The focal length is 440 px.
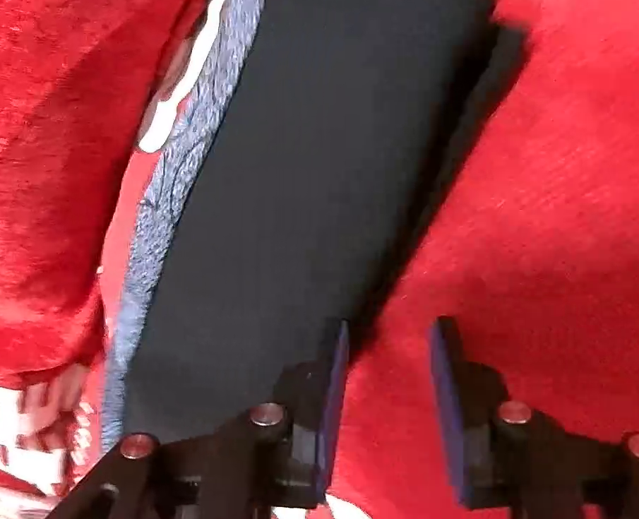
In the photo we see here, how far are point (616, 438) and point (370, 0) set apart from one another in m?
0.159

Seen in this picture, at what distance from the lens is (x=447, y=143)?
12.6 cm

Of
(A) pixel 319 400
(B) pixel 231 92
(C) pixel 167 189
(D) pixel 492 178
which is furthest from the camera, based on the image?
(C) pixel 167 189

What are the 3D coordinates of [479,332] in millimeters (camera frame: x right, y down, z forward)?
(47, 23, 123)

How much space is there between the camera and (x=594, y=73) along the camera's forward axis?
0.093 m

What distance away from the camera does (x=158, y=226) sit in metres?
0.234

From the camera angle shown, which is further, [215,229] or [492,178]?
[215,229]

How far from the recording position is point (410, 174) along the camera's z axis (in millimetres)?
132

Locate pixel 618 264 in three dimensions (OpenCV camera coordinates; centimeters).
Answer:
(7.7, 0.3, 9.3)

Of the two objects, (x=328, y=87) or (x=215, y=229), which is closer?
(x=328, y=87)

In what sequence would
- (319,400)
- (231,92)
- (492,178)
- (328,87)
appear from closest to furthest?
1. (319,400)
2. (492,178)
3. (328,87)
4. (231,92)

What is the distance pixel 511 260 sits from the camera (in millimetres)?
115

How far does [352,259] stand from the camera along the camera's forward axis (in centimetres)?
14.9

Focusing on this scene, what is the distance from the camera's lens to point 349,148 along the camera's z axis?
14.4 centimetres

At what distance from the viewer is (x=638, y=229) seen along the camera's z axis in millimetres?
89

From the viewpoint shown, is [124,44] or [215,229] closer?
[215,229]

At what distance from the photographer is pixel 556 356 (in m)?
0.107

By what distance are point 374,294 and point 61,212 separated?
289 millimetres

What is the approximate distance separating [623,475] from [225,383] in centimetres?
18.0

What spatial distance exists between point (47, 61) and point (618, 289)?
31.1 cm

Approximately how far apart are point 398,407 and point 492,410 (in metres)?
0.070

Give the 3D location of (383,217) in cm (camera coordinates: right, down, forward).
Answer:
(2.1, -1.4, 14.0)

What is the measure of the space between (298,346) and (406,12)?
5.05 inches
